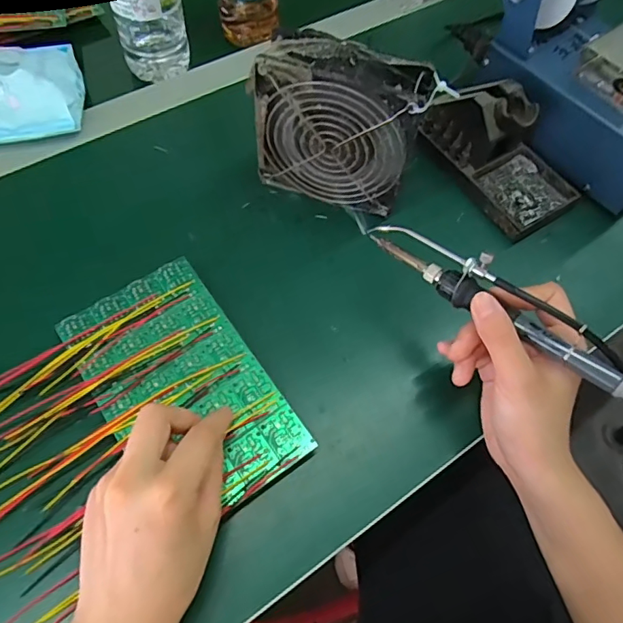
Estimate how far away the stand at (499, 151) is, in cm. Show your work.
Endpoints: (460, 88), (544, 225)
Physical span ~ 13.8 cm
Apparent span = sqrt((544 - 460)**2 + (225 - 88)**2) = 161 px
Focal length ~ 500 px
Depth = focal length * physical span / apparent span = 500 * 13.8 / 161 = 42.9 cm
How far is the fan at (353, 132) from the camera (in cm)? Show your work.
Endpoints: (272, 41), (458, 96)
Physical span ~ 15.1 cm
Apparent span = sqrt((458 - 272)**2 + (96 - 41)**2) = 194 px
Depth = focal length * physical span / apparent span = 500 * 15.1 / 194 = 38.9 cm
